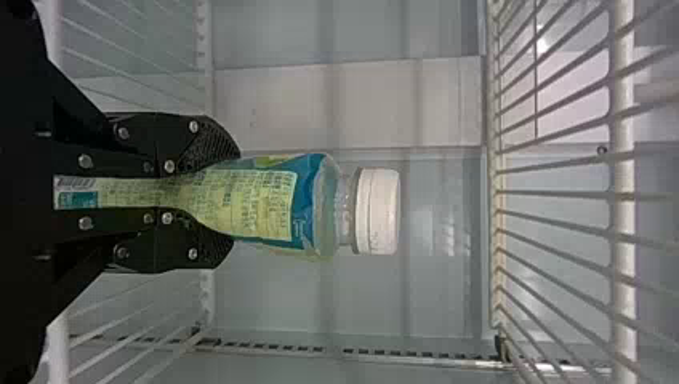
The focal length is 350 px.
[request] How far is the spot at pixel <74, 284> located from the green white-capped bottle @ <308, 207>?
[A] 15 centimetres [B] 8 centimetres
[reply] [B] 8 centimetres
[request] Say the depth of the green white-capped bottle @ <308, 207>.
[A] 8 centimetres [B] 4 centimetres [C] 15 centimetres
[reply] [C] 15 centimetres
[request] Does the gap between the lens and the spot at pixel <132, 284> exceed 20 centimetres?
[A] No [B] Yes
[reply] [B] Yes
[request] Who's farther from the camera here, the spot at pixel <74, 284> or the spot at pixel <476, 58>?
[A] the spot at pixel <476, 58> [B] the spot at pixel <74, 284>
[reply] [A] the spot at pixel <476, 58>
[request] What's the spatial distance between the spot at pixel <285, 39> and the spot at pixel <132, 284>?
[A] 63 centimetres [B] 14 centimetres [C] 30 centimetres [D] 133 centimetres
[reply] [C] 30 centimetres
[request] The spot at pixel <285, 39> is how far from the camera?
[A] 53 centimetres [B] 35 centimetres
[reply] [B] 35 centimetres
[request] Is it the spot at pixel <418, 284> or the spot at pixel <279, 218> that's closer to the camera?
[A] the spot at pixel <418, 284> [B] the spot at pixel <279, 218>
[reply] [B] the spot at pixel <279, 218>
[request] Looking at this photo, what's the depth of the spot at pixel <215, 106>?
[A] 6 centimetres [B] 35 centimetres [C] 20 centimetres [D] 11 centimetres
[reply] [B] 35 centimetres
